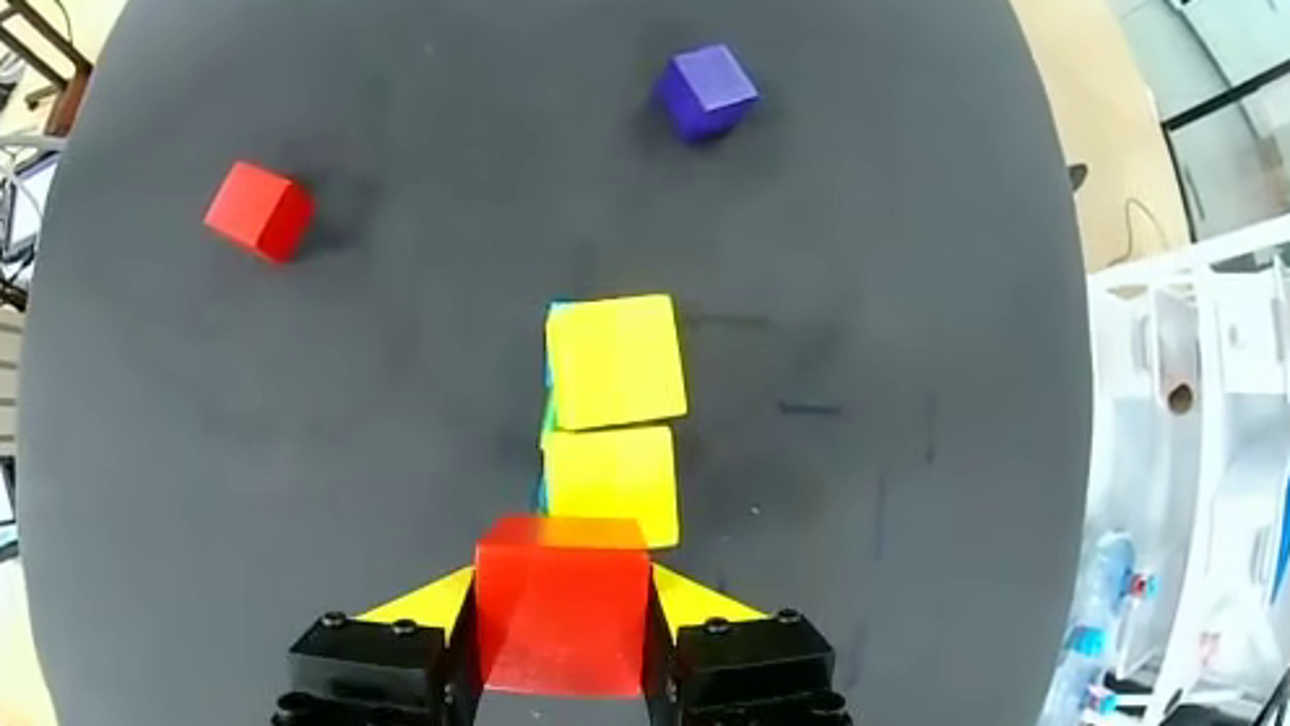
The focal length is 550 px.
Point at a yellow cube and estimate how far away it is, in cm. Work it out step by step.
Location: (612, 352)
Edge pixels: (552, 369), (680, 353)
Apparent size = √((680 - 552)² + (369 - 353)²) = 129 px
True size ≈ 3.1 cm
Depth = focal length × true size / apparent size = 550 × 3.1 / 129 = 13.2 cm
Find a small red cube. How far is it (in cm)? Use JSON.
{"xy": [261, 209], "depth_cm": 18.0}
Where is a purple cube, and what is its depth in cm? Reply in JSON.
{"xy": [706, 92], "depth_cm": 20.5}
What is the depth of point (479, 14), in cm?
22.7
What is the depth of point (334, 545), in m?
0.203
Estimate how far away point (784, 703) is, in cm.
6.2
